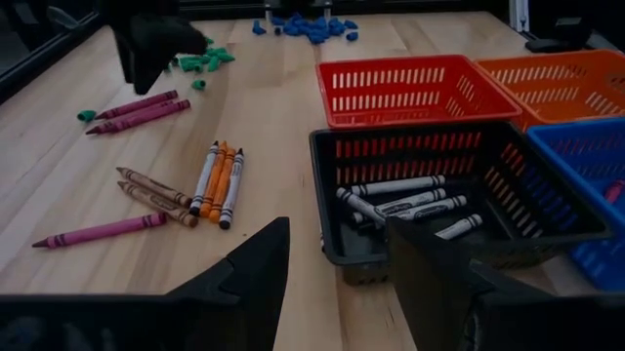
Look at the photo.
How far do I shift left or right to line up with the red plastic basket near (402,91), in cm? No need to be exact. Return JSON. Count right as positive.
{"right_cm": 8}
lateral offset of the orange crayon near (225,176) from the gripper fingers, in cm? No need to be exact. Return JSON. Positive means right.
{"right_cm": -9}
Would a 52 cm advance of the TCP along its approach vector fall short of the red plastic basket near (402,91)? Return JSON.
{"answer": false}
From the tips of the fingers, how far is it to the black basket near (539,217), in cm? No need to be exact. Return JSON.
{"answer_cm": 17}
